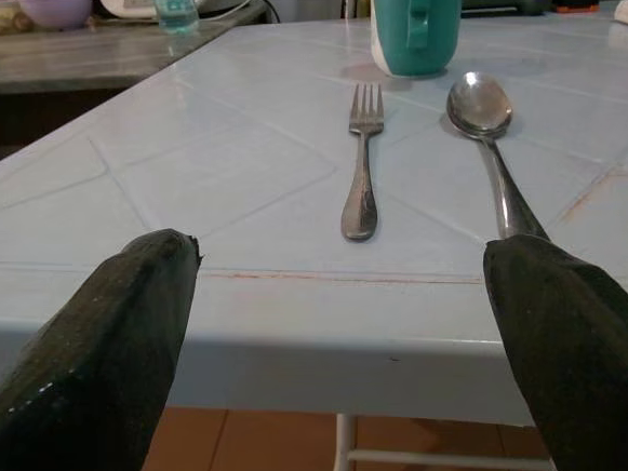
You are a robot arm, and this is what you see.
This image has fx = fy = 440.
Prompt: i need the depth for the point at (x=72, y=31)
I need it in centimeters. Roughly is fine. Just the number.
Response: 95

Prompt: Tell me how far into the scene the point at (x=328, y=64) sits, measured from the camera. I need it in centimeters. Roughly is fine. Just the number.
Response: 49

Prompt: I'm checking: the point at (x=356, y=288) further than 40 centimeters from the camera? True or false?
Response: false

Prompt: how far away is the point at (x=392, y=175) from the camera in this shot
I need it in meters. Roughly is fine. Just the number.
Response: 0.24

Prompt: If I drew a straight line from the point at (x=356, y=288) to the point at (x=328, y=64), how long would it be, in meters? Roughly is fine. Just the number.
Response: 0.39

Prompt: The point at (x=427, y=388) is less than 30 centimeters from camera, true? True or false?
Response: true

